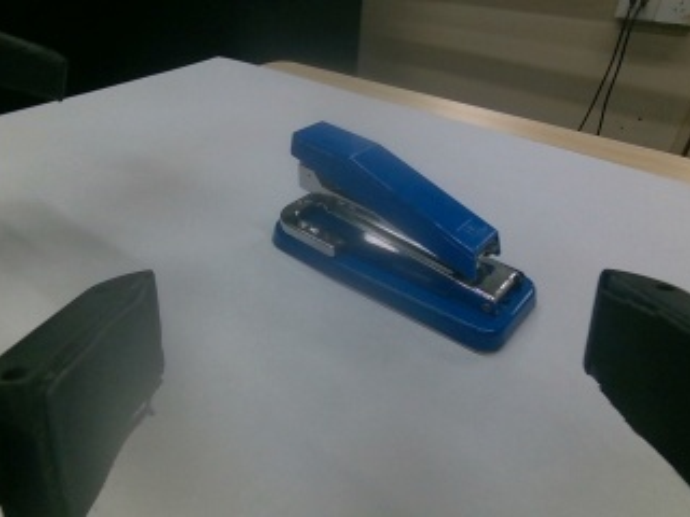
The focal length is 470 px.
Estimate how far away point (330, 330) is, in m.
0.206
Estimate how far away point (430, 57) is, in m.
1.458
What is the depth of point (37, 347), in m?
0.064
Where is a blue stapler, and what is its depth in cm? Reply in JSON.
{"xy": [378, 229], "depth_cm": 22.5}
